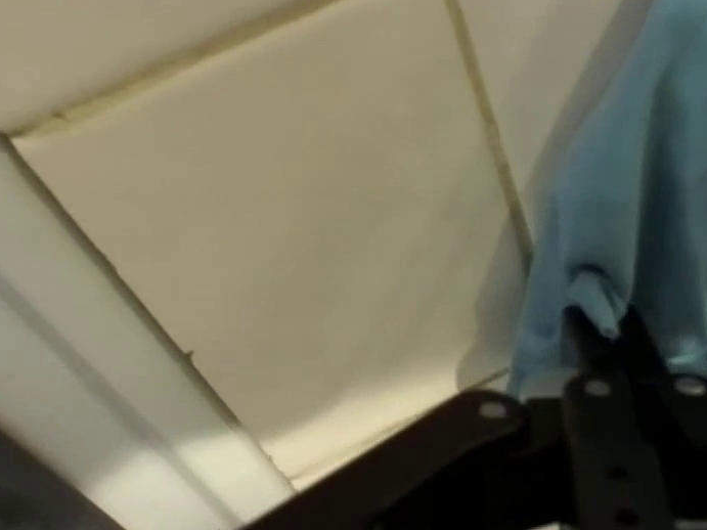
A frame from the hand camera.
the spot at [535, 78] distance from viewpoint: 0.152 m.
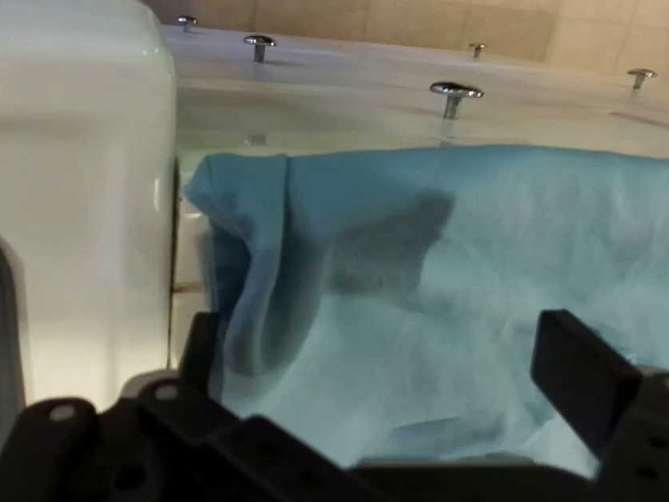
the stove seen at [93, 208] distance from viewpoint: 0.157 m.
